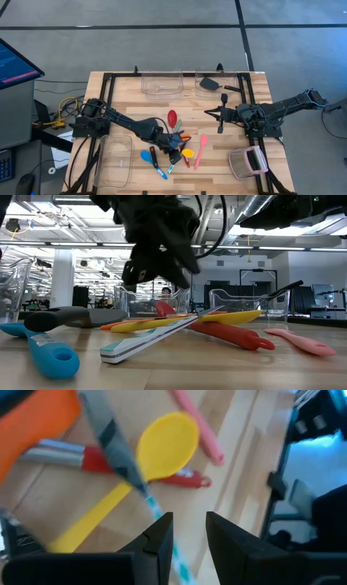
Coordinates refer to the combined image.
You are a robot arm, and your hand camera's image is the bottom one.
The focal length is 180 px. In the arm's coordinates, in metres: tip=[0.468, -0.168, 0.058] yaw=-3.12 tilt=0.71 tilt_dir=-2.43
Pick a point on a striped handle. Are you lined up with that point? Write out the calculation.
Striped handle: pixel (182, 566)
Going straight down, the gripper lands at: (145, 514)
Offset right in the image ≈ 0.033 m
Offset up in the image ≈ -0.051 m
Image right, in the arm's axes = (cos(yaw), sin(yaw)) = (cos(-3.12), sin(-3.12)) = (-1.000, -0.022)
Image up, in the arm's axes = (-sin(yaw), cos(yaw)) = (0.022, -1.000)
Move = offset right × image right + offset up × image up = 0.033 × (-1.000, -0.022) + (-0.051) × (0.022, -1.000) = (-0.034, 0.050) m
New position = tip + move = (0.468, -0.168) + (-0.034, 0.050) = (0.434, -0.118) m
Distance to move = √((-0.034)² + 0.050²) = 0.060 m
Lined up (within 0.02 m)? 0.060 ≥ 0.02, so no
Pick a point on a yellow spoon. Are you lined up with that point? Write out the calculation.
Yellow spoon: pixel (164, 444)
Going straight down, the gripper lands at: (145, 514)
Offset right in the image ≈ 0.000 m
Offset up in the image ≈ 0.058 m
Image right, in the arm's axes = (cos(yaw), sin(yaw)) = (cos(-3.12), sin(-3.12)) = (-1.000, -0.022)
Image up, in the arm's axes = (-sin(yaw), cos(yaw)) = (0.022, -1.000)
Move = offset right × image right + offset up × image up = 0.000 × (-1.000, -0.022) + 0.058 × (0.022, -1.000) = (0.001, -0.058) m
New position = tip + move = (0.468, -0.168) + (0.001, -0.058) = (0.469, -0.226) m
Distance to move = √(0.001² + (-0.058)²) = 0.058 m
Lined up (within 0.02 m)? 0.058 ≥ 0.02, so no
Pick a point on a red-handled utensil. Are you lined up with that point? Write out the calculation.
Red-handled utensil: pixel (186, 479)
Going straight down, the gripper lands at: (145, 514)
Offset right in the image ≈ 0.034 m
Offset up in the image ≈ 0.033 m
Image right, in the arm's axes = (cos(yaw), sin(yaw)) = (cos(-3.12), sin(-3.12)) = (-1.000, -0.022)
Image up, in the arm's axes = (-sin(yaw), cos(yaw)) = (0.022, -1.000)
Move = offset right × image right + offset up × image up = 0.034 × (-1.000, -0.022) + 0.033 × (0.022, -1.000) = (-0.033, -0.034) m
New position = tip + move = (0.468, -0.168) + (-0.033, -0.034) = (0.435, -0.202) m
Distance to move = √((-0.033)² + (-0.034)²) = 0.047 m
Lined up (within 0.02 m)? 0.047 ≥ 0.02, so no
